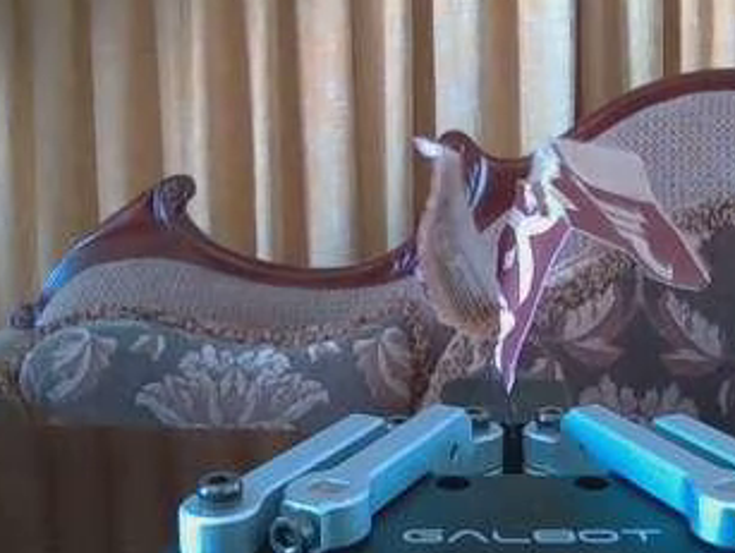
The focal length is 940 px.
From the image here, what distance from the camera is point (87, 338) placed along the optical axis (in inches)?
65.62

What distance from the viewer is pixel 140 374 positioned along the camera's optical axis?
64.34 inches

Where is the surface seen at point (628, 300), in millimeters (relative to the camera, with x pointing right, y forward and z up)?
(418, 1482, -38)

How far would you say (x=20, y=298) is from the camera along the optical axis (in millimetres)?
2619

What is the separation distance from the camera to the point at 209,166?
2417mm

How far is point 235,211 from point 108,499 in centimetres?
192.3

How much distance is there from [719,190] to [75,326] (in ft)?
3.773

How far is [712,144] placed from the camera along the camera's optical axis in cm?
163.3

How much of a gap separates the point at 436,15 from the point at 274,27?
41.3cm

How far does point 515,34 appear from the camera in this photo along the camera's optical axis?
2241mm

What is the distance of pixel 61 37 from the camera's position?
2454 millimetres

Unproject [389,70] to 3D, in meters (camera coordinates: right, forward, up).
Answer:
(0.055, 2.298, 0.512)

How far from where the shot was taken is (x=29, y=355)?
1695mm

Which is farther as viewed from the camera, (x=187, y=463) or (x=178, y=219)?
(x=178, y=219)

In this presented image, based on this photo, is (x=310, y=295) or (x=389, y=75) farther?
(x=389, y=75)

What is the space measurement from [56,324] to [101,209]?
864 mm

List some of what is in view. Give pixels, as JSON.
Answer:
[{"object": "wrapper", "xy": [525, 226]}]

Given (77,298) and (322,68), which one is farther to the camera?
(322,68)
